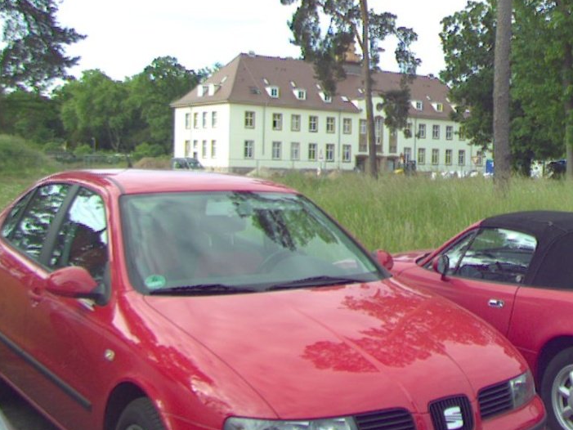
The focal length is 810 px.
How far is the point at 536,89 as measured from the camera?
1760 inches

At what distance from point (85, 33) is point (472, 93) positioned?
36940 millimetres

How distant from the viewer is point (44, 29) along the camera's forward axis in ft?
153

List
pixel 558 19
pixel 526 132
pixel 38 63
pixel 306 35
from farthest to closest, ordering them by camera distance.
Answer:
pixel 526 132
pixel 306 35
pixel 38 63
pixel 558 19

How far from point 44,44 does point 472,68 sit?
39932 millimetres

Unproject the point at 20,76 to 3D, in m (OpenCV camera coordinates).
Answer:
(-14.34, -7.38, 46.94)

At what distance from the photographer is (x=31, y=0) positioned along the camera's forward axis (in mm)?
47711

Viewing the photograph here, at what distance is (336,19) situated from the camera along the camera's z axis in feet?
187

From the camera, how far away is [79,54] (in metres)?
45.6

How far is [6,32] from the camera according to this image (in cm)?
4675

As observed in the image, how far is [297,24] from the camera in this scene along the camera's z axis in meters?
55.2

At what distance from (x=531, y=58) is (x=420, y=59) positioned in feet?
39.7

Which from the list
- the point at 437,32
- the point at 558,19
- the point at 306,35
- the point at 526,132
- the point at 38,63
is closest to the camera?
the point at 558,19

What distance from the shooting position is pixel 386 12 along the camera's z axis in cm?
5598

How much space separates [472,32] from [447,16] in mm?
3669

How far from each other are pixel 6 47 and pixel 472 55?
39100mm

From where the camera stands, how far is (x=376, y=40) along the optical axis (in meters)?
57.5

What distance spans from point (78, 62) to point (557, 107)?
2672 centimetres

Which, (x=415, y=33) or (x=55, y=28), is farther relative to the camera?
(x=415, y=33)

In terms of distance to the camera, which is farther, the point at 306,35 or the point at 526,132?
the point at 526,132

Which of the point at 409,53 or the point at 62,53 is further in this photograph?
the point at 409,53

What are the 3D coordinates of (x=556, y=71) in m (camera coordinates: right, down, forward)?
(16.81, -8.54, 48.29)

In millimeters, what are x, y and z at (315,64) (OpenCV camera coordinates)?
(2185, -10028, 56009)
